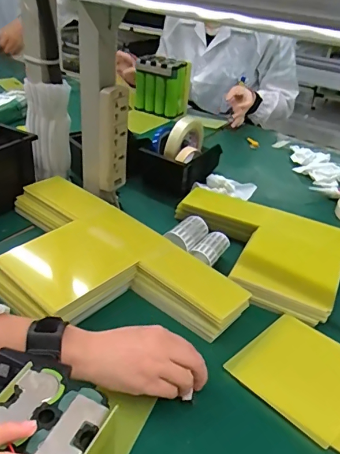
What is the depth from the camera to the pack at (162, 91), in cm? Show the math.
Edge pixels: (162, 56), (162, 117)
Real span across the view ≈ 17.4 cm
Span in the image = 117 - 56 = 61 px
Focal length ≈ 430 px
Distance = focal length · real span / span in the image = 430 · 17.4 / 61 = 122.7 cm
